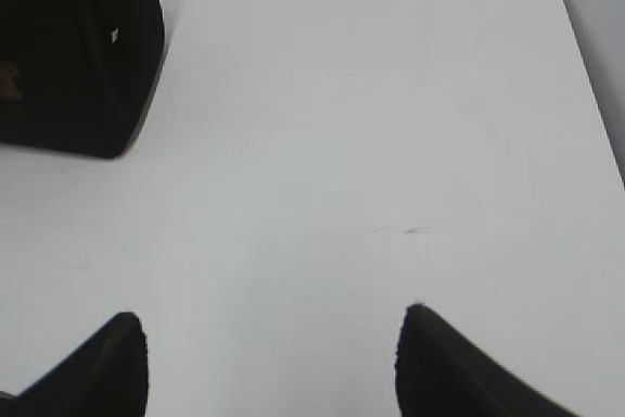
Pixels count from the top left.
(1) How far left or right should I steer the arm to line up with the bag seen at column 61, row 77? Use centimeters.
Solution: Left: 14.1 centimeters
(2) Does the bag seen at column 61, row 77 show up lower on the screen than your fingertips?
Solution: No
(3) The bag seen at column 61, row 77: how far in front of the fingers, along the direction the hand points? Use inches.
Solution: 11.2 inches
